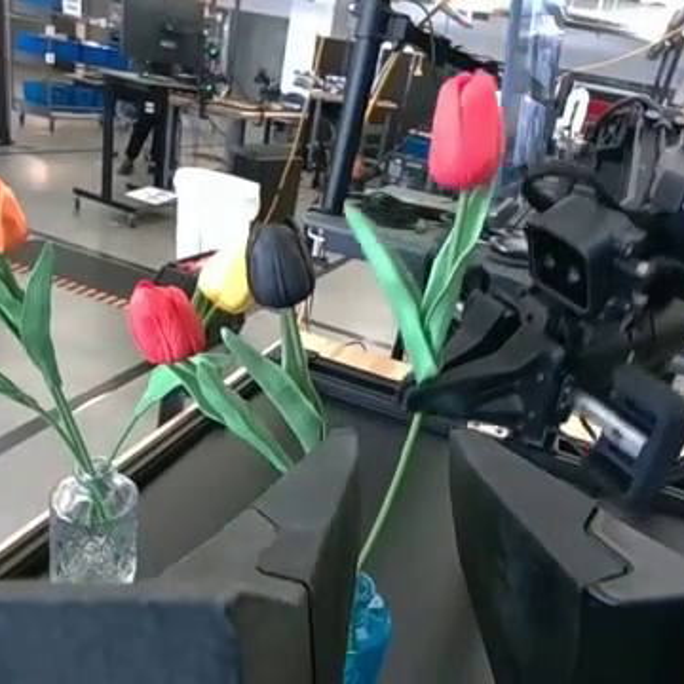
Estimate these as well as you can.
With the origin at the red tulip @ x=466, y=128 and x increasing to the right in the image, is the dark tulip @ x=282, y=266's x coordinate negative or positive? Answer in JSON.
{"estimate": "negative"}
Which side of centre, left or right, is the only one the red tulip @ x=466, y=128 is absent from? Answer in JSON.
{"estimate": "left"}
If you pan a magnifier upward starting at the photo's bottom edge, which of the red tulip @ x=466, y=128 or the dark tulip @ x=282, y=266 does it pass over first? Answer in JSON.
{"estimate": "the dark tulip"}
